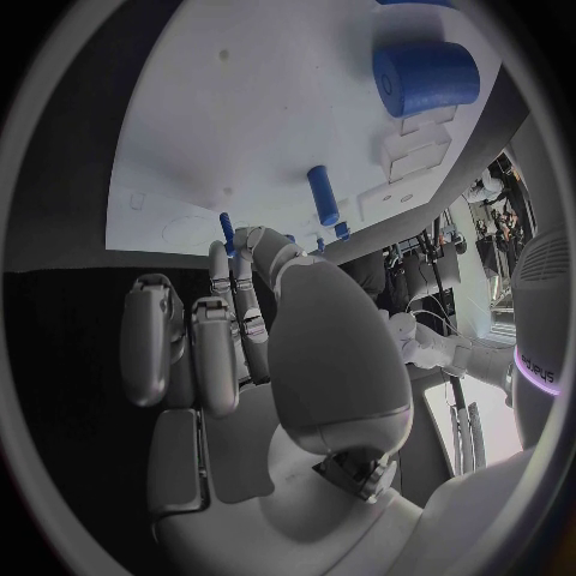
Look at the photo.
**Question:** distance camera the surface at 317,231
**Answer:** Approximately 0.260 metres.

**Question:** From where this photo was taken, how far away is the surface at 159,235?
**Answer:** Approximately 0.137 metres.

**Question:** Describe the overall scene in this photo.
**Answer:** A grey robotic hand with jointed fingers fills the lower part of a round fisheye view, reaching toward a white tabletop. Several blue cylindrical pieces and some clear or white block shapes are on the table. On the right are another robot part with a purple glowing strip and a cluttered background with cables and equipment.

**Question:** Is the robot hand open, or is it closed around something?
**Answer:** The fingers look partly curled, with the thumb and fingertips close to a small blue piece by the table's edge.

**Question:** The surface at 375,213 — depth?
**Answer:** Approximately 0.246 metres.

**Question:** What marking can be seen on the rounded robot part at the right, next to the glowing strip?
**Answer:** Lettering that looks like "sharpa", upside down

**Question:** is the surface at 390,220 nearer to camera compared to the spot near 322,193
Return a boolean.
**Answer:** False

